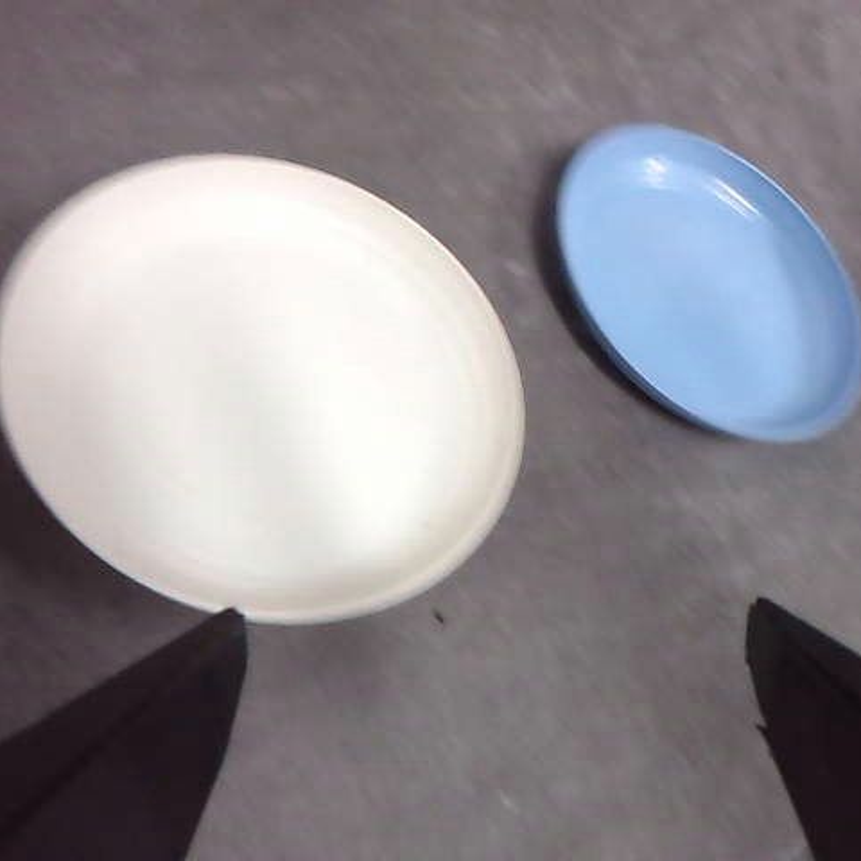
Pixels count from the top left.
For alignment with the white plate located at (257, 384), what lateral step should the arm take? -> left: 4.0 in
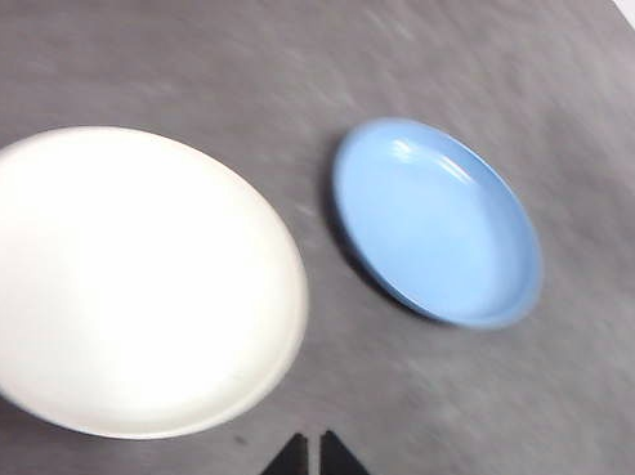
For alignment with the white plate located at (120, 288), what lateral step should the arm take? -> left: 4.6 in
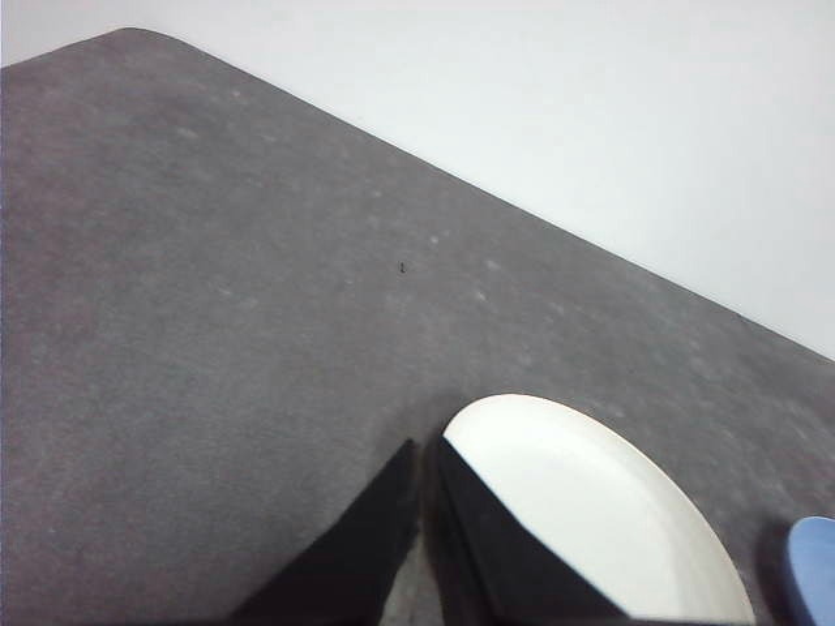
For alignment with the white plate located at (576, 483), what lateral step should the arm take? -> right: 3.7 in
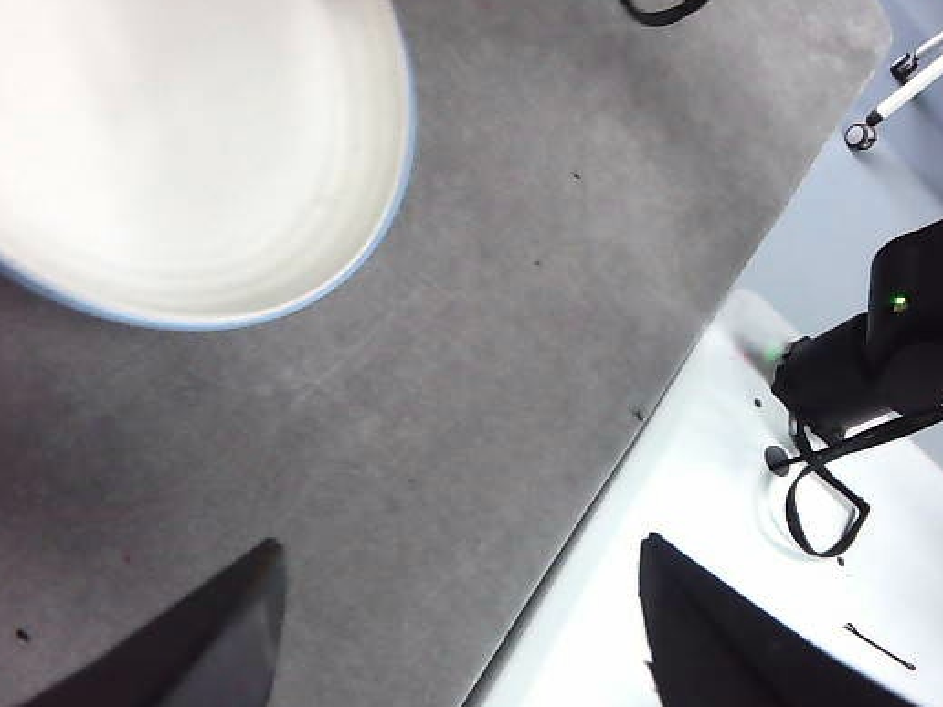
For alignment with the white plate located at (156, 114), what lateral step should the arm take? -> left: 4.5 in
